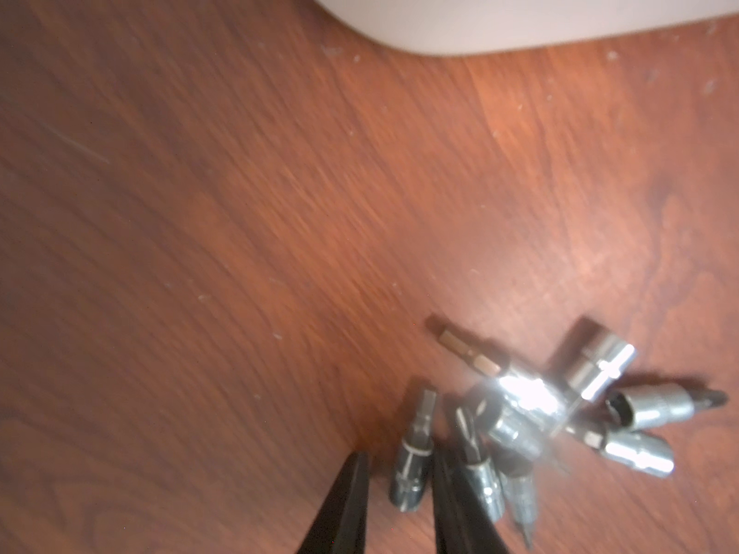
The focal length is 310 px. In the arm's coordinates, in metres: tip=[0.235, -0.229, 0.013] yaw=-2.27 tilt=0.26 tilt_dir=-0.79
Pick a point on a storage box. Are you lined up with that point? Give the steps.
Storage box: pixel (542, 24)
Spot straight below the gripper: (405, 457)
Error right in the picture ≈ 0.031 m
Error up in the picture ≈ 0.108 m
Picture right, in the arm's axes = (cos(yaw), sin(yaw)) = (cos(-2.27), sin(-2.27)) = (-0.644, -0.765)
Picture up, in the arm's axes = (-sin(yaw), cos(yaw)) = (0.765, -0.644)
Move = error right × picture right + error up × picture up = 0.031 × (-0.644, -0.765) + 0.108 × (0.765, -0.644) = (0.063, -0.093) m
New position = tip + move = (0.235, -0.229) + (0.063, -0.093) = (0.298, -0.322) m
Distance to move = √(0.063² + (-0.093)²) = 0.112 m
Lined up (within 0.02 m)? 0.112 ≥ 0.02, so no
